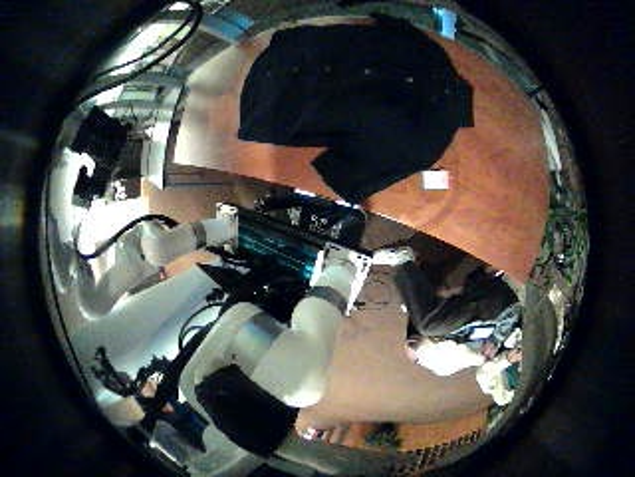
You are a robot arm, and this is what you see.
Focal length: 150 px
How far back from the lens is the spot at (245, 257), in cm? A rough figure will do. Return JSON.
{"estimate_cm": 55}

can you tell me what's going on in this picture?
it's a fisheye view of pale robot arms next to a wooden table with a dark piece of clothing spread on it, and a person off to the right.

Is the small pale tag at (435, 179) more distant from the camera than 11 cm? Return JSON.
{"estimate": true}

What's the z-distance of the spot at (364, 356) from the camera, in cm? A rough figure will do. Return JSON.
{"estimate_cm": 129}

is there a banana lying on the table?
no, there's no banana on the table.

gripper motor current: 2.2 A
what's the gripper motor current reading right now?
2.2 A

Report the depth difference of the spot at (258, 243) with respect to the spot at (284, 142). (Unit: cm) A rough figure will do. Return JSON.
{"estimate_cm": 19}

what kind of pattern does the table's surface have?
reddish-brown wood grain

